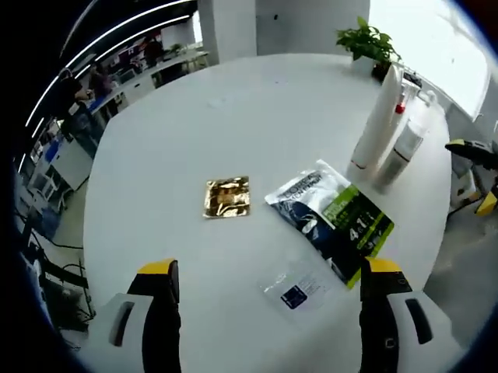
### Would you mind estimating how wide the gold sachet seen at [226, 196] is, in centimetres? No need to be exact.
Approx. 6cm.

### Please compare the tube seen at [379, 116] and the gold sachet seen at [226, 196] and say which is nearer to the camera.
The tube.

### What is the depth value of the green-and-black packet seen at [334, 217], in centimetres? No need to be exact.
Approx. 20cm.

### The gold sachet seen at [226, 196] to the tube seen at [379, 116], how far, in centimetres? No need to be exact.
Approx. 22cm.

